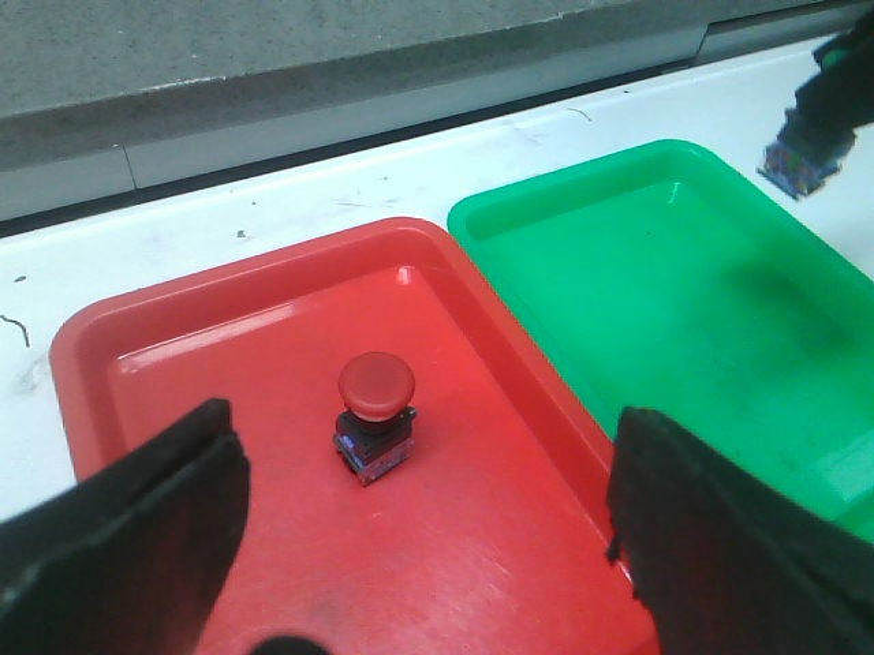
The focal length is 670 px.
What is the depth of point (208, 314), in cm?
43.4
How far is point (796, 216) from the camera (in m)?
0.579
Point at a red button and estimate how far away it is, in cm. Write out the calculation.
Pixel: (377, 382)
Edges: (339, 386), (414, 386)
Apparent size = 414 − 339 = 75 px
True size ≈ 3.7 cm
Distance from the camera = focal length × true size ÷ apparent size = 670 × 3.7 ÷ 75 = 33.1 cm
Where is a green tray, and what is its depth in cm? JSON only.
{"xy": [672, 292], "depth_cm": 50.3}
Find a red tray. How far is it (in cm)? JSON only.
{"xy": [469, 551], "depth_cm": 35.6}
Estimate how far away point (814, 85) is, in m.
0.364
